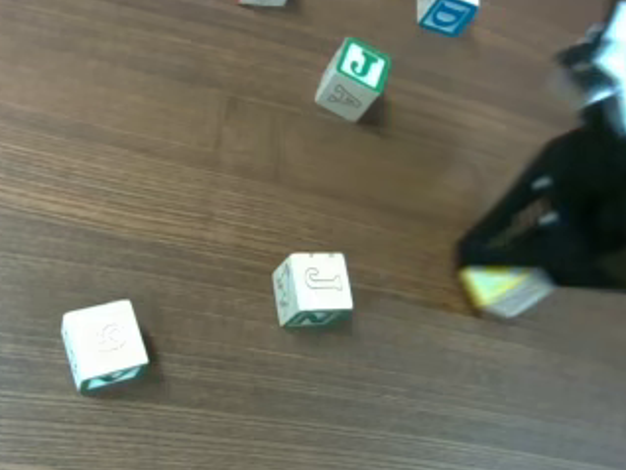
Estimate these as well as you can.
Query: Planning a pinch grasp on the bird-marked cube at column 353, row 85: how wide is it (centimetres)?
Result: 3.3 cm
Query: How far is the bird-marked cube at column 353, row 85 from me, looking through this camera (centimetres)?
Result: 36.6 cm
